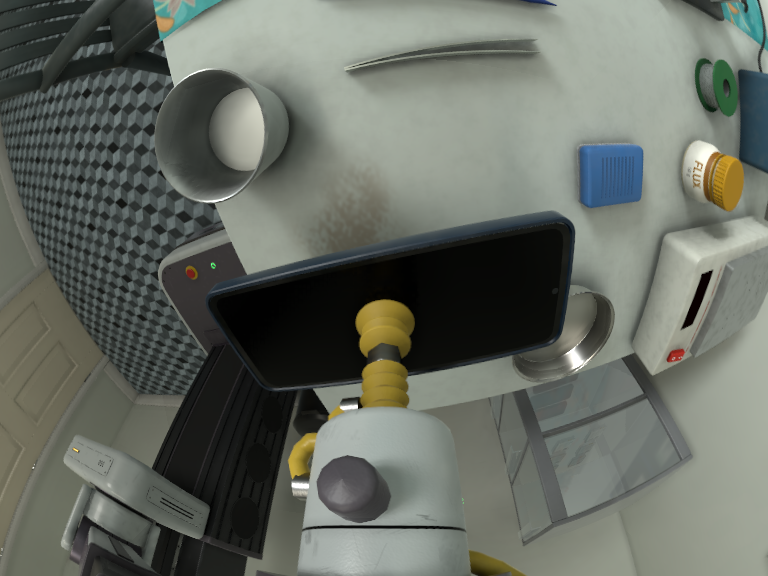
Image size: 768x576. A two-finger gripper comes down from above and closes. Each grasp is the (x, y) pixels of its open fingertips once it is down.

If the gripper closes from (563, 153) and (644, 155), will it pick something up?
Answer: Yes

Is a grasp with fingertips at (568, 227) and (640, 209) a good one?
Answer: No

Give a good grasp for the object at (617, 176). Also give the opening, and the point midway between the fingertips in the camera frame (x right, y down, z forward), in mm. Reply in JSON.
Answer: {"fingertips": [[606, 128], [606, 213]], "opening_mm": 67, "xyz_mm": [166, -86, 161]}

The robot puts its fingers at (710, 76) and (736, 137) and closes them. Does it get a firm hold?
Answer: No

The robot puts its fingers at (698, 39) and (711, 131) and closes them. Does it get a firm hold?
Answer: Yes

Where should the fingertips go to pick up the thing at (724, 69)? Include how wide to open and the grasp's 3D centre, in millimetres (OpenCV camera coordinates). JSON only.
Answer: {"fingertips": [[705, 47], [714, 123]], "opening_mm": 75, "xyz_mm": [298, -184, 93]}

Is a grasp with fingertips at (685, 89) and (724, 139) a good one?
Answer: No

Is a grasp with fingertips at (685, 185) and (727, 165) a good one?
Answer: Yes

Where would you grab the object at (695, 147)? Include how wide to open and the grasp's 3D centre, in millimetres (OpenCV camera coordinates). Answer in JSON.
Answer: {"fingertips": [[699, 212], [713, 134]], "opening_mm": 75, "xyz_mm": [285, -100, 128]}

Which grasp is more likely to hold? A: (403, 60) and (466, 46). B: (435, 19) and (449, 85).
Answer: B

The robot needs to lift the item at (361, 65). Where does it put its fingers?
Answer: [[436, 30], [448, 74]]

